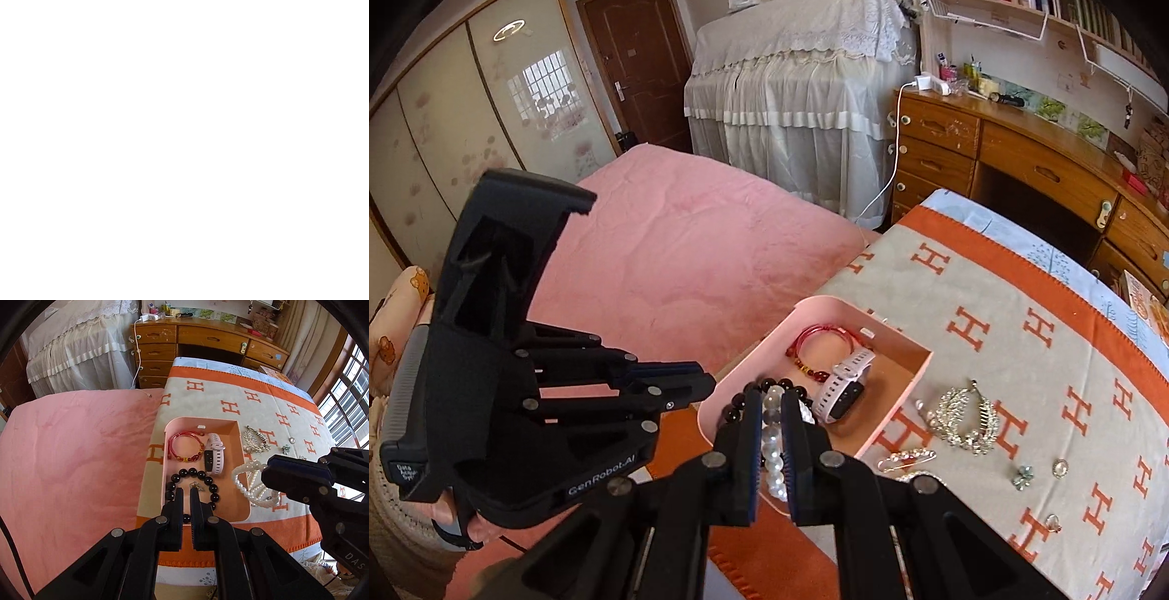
- Who's farther from the camera here, the surface at 281,361 or the silver hair comb seen at 255,442?
= surface at 281,361
- How far is the counter seen at 230,392 from the silver hair comb seen at 255,442? In cm, please. Round it.
= 17
- Work out how far the counter seen at 230,392 is from the camera's viewpoint. In cm, please. Round it.
= 36
- What's the depth to the pink tray seen at 202,422? In cm, please. Round it.
= 25
